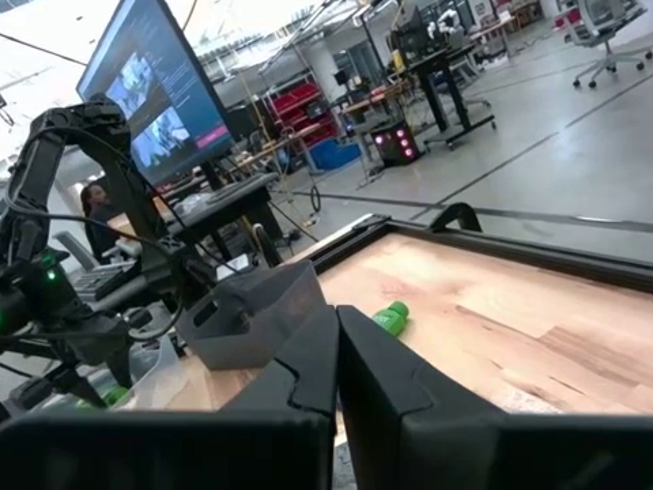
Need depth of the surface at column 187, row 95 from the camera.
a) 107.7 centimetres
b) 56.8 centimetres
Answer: a
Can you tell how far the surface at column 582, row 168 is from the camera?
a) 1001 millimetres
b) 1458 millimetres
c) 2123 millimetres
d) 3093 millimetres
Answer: d
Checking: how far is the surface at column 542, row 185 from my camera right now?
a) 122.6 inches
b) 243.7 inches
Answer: a
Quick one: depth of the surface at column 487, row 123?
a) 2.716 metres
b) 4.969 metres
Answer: b
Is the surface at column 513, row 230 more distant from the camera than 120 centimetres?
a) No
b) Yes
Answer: b
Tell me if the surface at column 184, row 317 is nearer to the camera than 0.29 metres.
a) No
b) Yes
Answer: a
